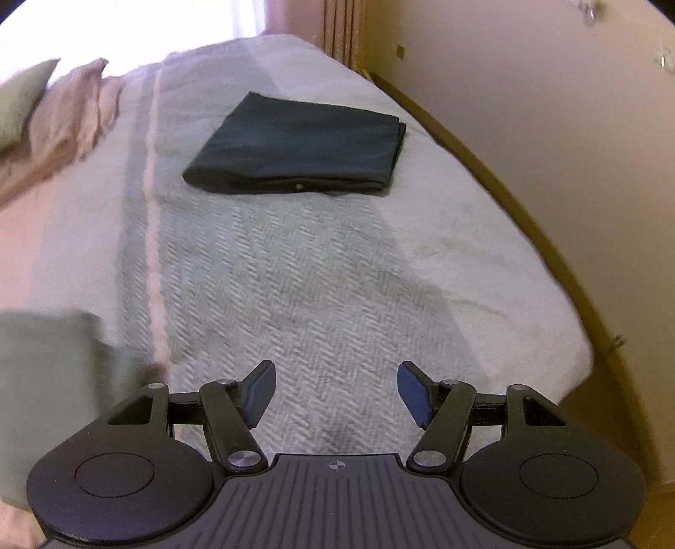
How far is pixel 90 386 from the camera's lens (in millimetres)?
275

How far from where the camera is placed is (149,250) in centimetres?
38.9

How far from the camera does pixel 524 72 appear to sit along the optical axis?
852 mm

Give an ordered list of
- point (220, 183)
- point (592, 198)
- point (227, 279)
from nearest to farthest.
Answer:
point (227, 279)
point (220, 183)
point (592, 198)

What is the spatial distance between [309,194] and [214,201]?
0.144m

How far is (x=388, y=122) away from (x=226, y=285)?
405 mm

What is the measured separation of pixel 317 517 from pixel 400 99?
208.6cm

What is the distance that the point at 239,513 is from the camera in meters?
0.043

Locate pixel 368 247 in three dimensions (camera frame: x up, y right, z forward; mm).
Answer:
(60, 41, 393)

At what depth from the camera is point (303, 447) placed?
27.5 centimetres

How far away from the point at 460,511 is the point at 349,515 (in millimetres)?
20

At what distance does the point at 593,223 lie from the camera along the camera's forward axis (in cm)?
87.0

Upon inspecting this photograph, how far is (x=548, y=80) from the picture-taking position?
2.541ft

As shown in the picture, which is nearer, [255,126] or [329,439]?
[329,439]

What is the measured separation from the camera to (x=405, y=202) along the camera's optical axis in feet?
1.428

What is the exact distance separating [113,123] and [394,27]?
1659 mm

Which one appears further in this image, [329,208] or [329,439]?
[329,208]

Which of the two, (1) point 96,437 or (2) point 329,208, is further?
(2) point 329,208

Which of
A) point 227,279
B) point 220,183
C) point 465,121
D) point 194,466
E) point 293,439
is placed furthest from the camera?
point 465,121

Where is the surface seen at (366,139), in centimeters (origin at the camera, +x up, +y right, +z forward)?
(25.8, 5.1, 48.1)

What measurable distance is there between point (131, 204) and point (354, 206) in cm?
37.4

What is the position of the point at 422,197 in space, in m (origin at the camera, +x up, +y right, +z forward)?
(0.144, 0.129, 0.443)

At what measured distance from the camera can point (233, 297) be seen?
0.355 metres
